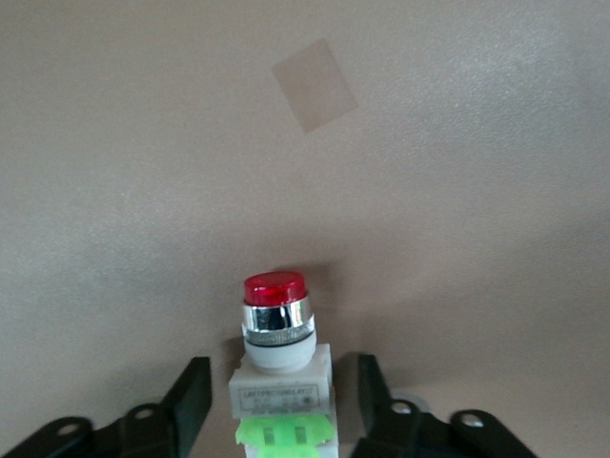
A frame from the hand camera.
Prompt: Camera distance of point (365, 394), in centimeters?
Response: 13.1

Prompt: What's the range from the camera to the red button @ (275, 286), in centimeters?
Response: 13.5

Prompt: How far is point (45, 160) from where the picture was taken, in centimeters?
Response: 15.5

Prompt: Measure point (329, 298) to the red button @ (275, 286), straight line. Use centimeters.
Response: 2.8

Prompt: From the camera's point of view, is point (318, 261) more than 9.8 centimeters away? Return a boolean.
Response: true

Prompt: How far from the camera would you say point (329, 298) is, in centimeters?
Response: 15.3

